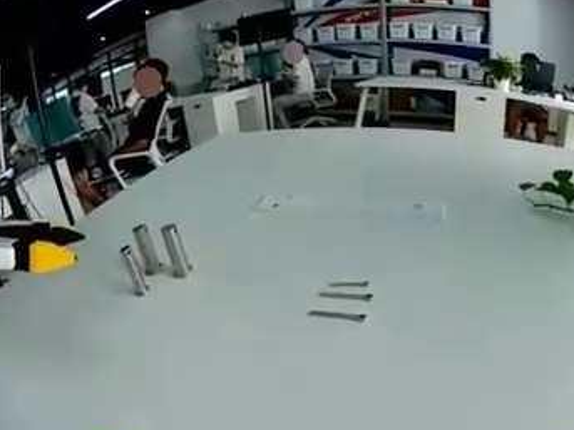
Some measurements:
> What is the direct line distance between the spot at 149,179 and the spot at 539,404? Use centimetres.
90.7 cm.
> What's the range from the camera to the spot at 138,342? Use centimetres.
32.4 cm.
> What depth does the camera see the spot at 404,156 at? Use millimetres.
745 mm.
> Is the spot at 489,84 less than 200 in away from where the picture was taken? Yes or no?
Yes.
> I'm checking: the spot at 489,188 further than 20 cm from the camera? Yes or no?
Yes.
